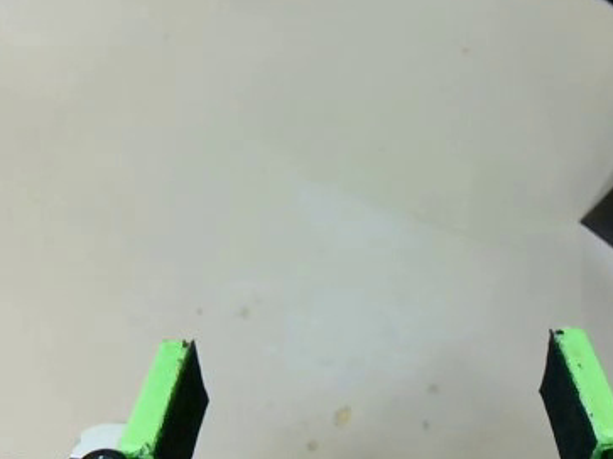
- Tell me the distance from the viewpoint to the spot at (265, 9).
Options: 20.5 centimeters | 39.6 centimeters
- 39.6 centimeters
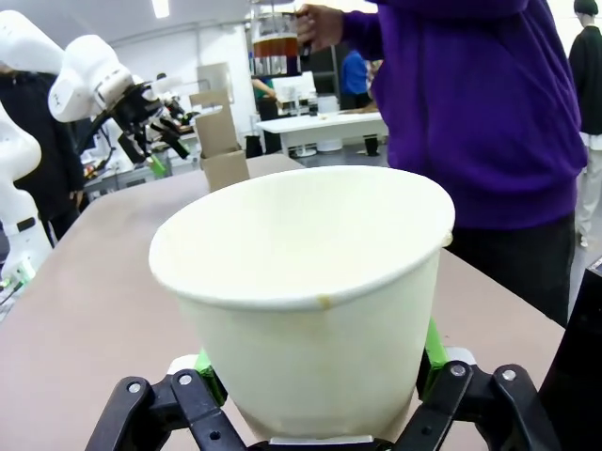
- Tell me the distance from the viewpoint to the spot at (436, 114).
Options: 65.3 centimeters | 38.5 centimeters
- 38.5 centimeters
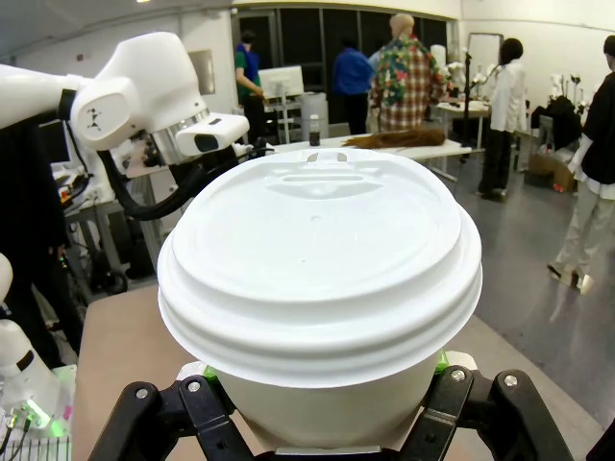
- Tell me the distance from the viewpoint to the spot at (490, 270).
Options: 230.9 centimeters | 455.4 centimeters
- 230.9 centimeters
